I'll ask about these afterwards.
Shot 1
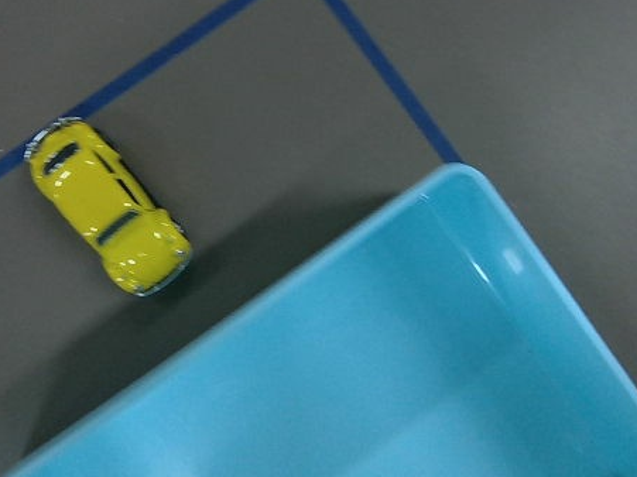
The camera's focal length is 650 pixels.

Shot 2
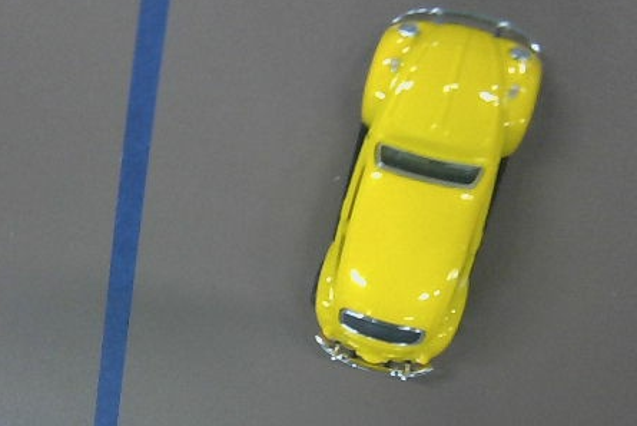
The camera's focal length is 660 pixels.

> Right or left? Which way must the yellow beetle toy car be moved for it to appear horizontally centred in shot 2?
Left.
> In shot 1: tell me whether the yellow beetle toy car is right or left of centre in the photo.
Left.
